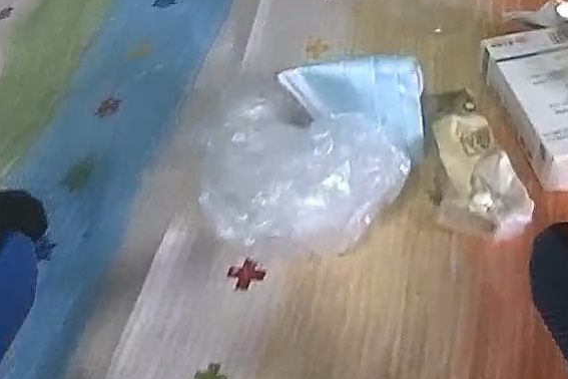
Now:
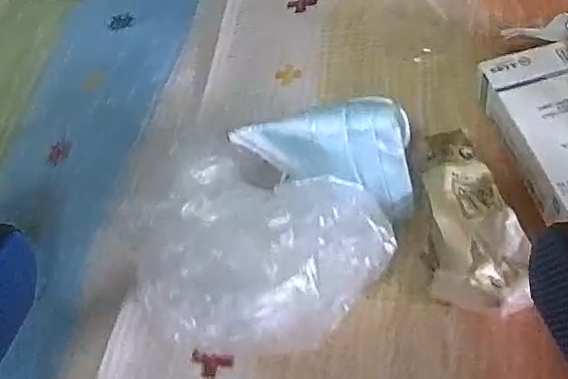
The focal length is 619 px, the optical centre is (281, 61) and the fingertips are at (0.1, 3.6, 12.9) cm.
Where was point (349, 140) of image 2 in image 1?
[376, 82]
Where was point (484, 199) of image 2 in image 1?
[482, 143]
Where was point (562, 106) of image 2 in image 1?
[550, 76]
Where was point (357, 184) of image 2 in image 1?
[379, 124]
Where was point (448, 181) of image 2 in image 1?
[453, 127]
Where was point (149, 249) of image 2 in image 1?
[203, 169]
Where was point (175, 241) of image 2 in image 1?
[225, 163]
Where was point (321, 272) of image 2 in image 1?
[348, 186]
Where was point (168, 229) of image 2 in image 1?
[220, 153]
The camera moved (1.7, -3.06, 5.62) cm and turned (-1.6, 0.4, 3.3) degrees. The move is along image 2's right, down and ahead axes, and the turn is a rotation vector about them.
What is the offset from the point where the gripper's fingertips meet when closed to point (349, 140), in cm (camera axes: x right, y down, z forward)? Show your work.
Match in image 1: (376, 82)
Lens distortion: small
Corrected for the turn = (376, 82) rotated by (1.6, -0.4, -3.3) degrees = (372, 59)
Shift in y = 59 - 140 = -81 px
Pixels from centre = 59 - 61 = -2 px
Depth = (focal length * move down - pixels from centre * move ahead) / shift = (619 * (-3.06) - (-2) * 5.62) / (-81) = (-1894.14 - (-11.24)) / (-81) = -1882.9 / (-81) = 23.2 cm
Right of the camera = (x - centre x) * depth / focal length = (349 - 281) * 23.2 / 619 = 2.5 cm
Down from the camera = (y - centre y) * depth / focal length = (140 - 61) * 23.2 / 619 = 3.0 cm
From the fingertips = (right, down, depth) - fingertips = (2.5, 3.0, 23.2) - (0.1, 3.6, 12.9) = (2.4, -0.6, 10.3) cm
Is that point where the fingertips would close? no
